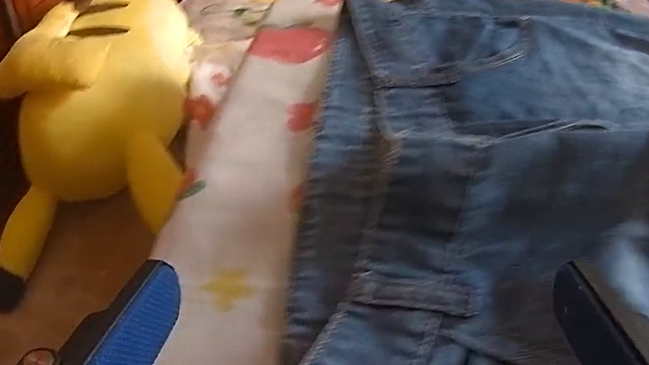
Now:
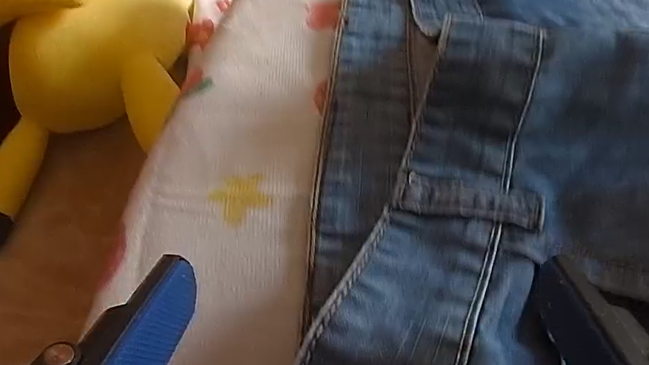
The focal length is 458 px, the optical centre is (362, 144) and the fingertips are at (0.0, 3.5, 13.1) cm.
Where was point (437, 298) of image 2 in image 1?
out of view
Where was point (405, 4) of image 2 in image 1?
[374, 104]
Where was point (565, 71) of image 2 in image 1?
[503, 176]
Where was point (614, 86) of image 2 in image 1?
[552, 185]
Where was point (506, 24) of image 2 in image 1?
[449, 139]
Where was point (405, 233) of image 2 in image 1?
[356, 321]
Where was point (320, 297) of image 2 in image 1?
out of view
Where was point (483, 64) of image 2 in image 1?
[428, 177]
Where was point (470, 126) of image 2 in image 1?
[417, 230]
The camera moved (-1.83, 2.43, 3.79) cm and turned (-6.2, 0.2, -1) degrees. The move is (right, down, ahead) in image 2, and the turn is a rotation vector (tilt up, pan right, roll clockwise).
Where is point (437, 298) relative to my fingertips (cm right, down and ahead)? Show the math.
Match in image 1: out of view, so can't triangulate
Estimated depth ≈ 13.2 cm
Right of the camera ≈ 2.3 cm
Down from the camera ≈ 4.7 cm
Offset = (right, down, depth) - fingertips = (2.3, 4.7, 13.2) - (0.0, 3.5, 13.1) = (2.3, 1.2, 0.1) cm
Between the fingers? maybe
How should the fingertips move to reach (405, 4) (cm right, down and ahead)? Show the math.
Match in image 1: (374, 104)
Lens distortion: too large to triangulate
Estimated depth ≈ 26.8 cm
Right of the camera ≈ 2.6 cm
Down from the camera ≈ -8.6 cm
Offset = (right, down, depth) - fingertips = (2.6, -8.6, 26.8) - (0.0, 3.5, 13.1) = (2.6, -12.1, 13.7) cm
Between the fingers? no
